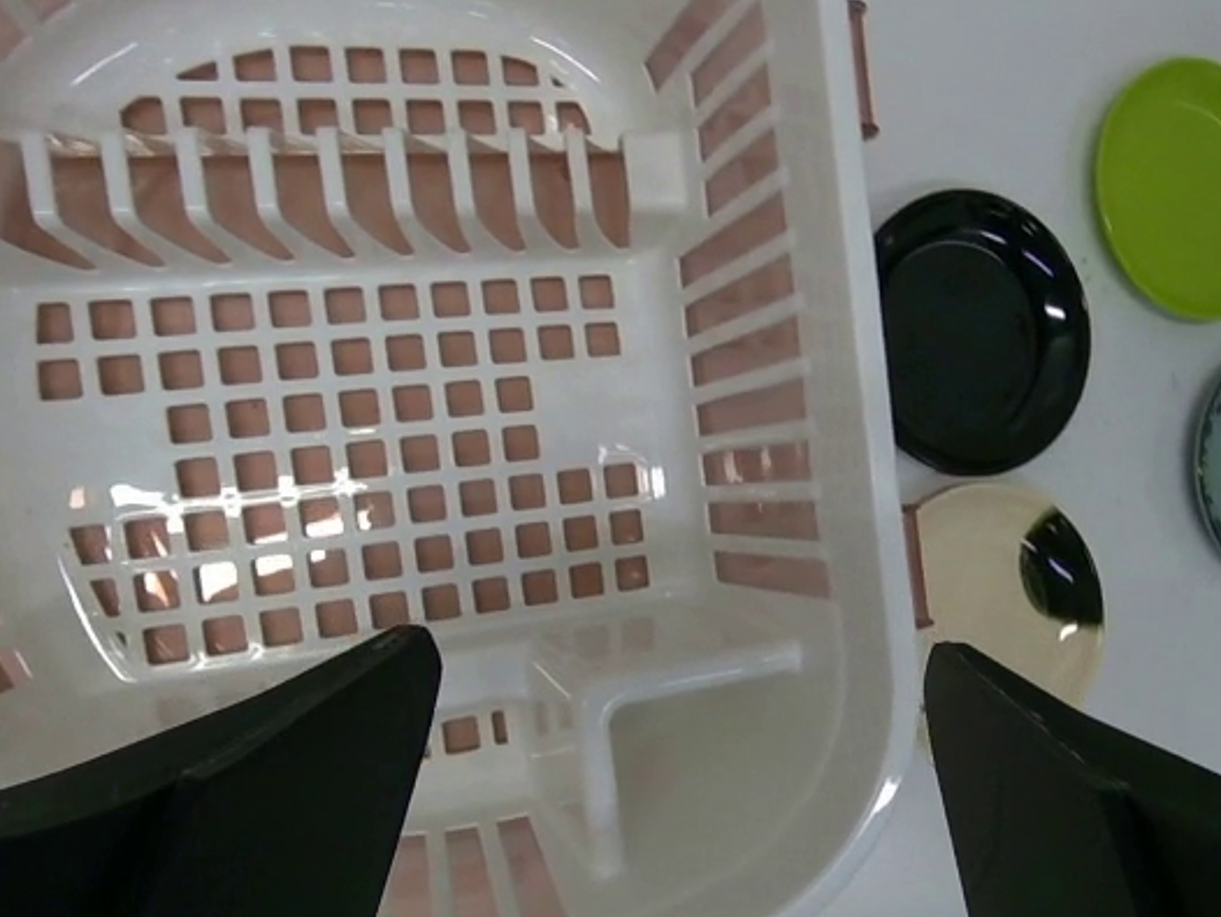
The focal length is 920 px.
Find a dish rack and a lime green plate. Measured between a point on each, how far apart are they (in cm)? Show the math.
Dish rack: at (379, 321), depth: about 38.8 cm
Lime green plate: at (1194, 168), depth: about 53.8 cm
Gap in the image plane: about 44.9 cm
Depth gap = 53.8 - 38.8 = 15.0 cm
Straight-line distance = sqrt(gap in the image plane^2 + depth gap^2) = sqrt(44.9^2 + 15.0^2) = 47.3 cm
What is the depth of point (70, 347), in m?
0.352
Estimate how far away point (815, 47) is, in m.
0.295
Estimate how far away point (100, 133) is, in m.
0.322
